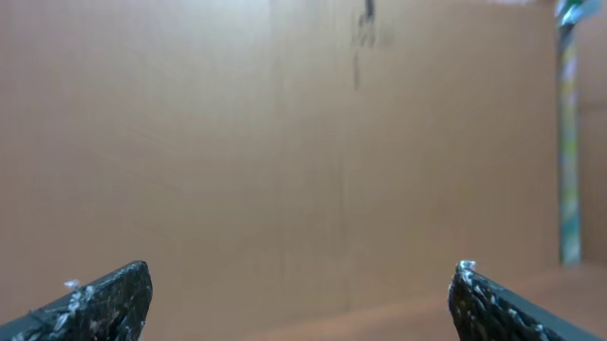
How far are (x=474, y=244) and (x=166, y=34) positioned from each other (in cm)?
87.6

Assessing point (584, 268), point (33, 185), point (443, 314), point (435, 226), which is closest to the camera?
point (33, 185)

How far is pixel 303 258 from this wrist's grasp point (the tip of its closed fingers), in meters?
0.59

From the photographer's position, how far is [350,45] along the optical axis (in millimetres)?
704

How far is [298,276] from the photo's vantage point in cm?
66.2

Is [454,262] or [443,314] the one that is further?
[454,262]

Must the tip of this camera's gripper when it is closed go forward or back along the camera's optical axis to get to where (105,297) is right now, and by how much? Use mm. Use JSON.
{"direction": "back", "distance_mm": 22}

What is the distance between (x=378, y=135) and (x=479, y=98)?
323mm

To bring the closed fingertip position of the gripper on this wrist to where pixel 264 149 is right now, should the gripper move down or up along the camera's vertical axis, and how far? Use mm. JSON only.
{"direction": "up", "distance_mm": 80}

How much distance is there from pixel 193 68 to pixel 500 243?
0.88 meters

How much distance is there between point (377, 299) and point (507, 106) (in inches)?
24.85

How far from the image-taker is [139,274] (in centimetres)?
8.9

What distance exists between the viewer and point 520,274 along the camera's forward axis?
2.790 feet

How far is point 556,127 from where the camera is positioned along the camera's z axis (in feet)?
2.94

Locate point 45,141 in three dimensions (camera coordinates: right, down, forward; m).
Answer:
(-0.452, -0.052, 0.531)

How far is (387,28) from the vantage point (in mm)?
733

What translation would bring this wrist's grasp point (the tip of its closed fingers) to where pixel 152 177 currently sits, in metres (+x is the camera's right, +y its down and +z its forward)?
(-0.287, -0.022, 0.485)

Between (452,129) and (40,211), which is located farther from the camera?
(452,129)

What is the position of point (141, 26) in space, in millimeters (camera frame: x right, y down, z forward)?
(-308, -276, 578)

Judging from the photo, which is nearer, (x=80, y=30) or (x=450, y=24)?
(x=80, y=30)

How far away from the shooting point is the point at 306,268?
66.8 centimetres

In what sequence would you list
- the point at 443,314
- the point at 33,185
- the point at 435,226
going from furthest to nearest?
the point at 435,226, the point at 443,314, the point at 33,185

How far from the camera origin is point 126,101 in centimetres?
57.0

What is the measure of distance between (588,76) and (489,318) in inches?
44.48

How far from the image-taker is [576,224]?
90.6 cm

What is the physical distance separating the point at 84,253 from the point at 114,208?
91 mm

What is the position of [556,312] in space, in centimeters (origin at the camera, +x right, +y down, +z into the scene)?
(52.6, 29.5, 63.7)
